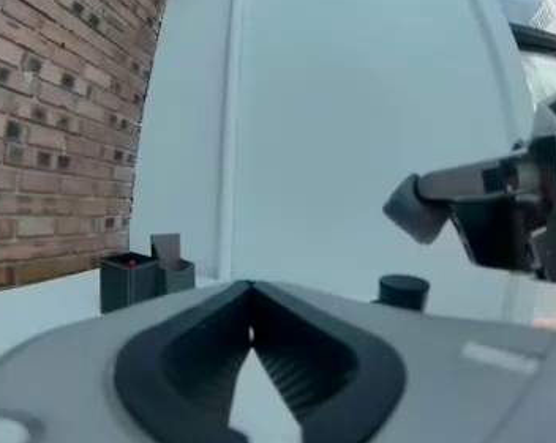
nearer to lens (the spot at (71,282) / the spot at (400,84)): The spot at (71,282)
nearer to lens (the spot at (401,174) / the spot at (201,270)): The spot at (401,174)
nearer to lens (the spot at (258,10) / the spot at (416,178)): The spot at (416,178)
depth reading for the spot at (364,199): 64 centimetres
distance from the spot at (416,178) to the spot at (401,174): 46 centimetres
